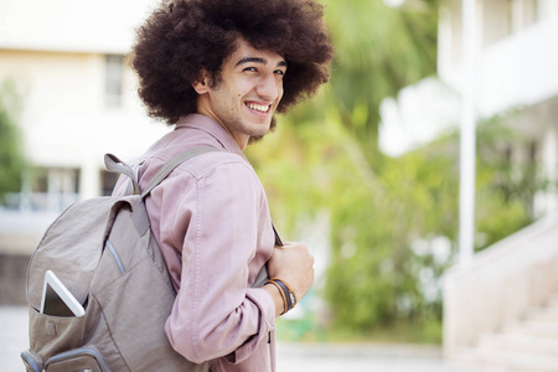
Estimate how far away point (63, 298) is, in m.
1.80
